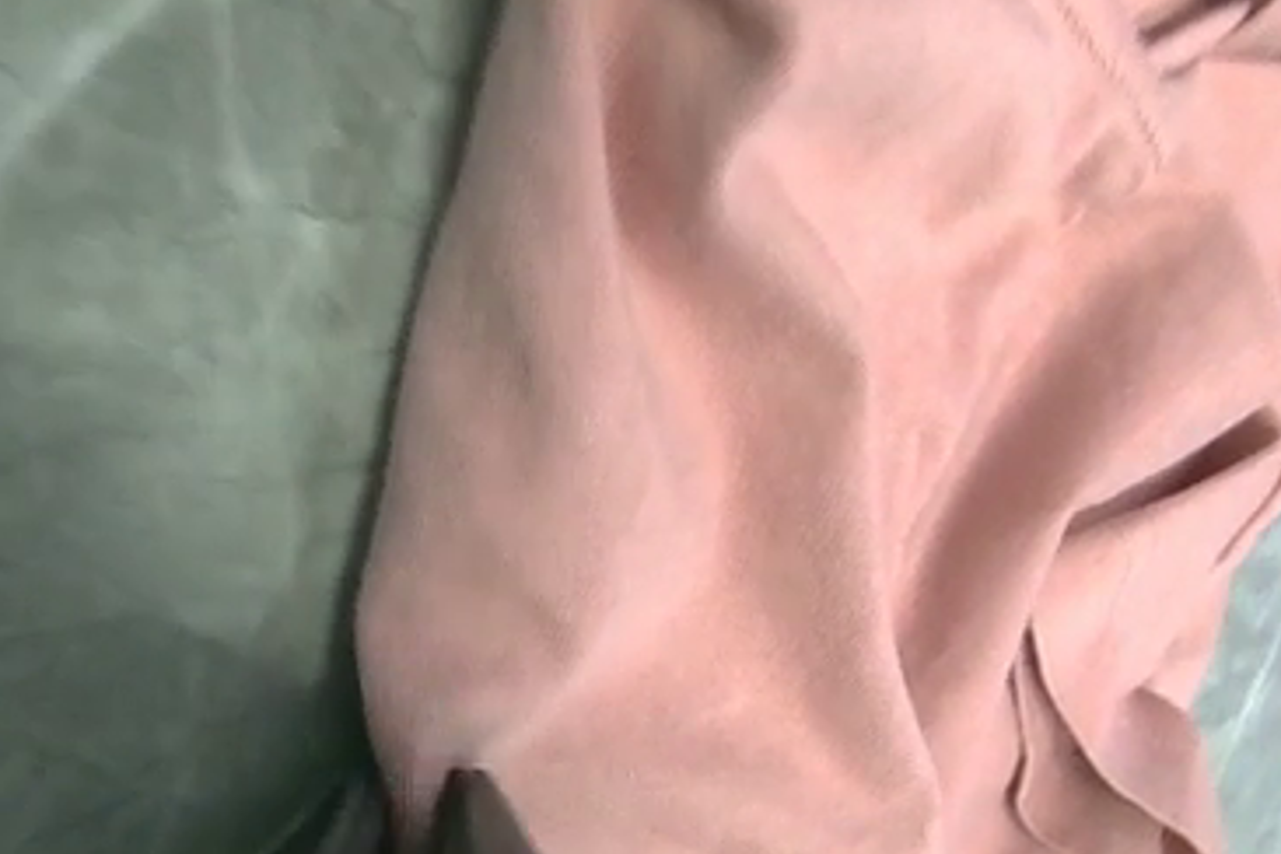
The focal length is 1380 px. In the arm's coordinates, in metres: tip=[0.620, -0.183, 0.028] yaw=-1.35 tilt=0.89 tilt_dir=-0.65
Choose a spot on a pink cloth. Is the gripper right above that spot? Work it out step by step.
Pink cloth: pixel (936, 211)
Where the gripper would land: (413, 794)
Gap right in the image ≈ 0.069 m
Gap up in the image ≈ 0.059 m
Image right, in the arm's axes = (cos(yaw), sin(yaw)) = (cos(-1.35), sin(-1.35)) = (0.219, -0.976)
Image up, in the arm's axes = (-sin(yaw), cos(yaw)) = (0.976, 0.219)
Move = gap right * image right + gap up * image up = 0.069 * (0.219, -0.976) + 0.059 * (0.976, 0.219) = (0.073, -0.054) m
Target = tip + move = (0.620, -0.183) + (0.073, -0.054) = (0.693, -0.237) m
Length of the move = sqrt(0.073^2 + (-0.054)^2) = 0.091 m
Lined up (within 0.02 m)? 0.091 >= 0.02, so no
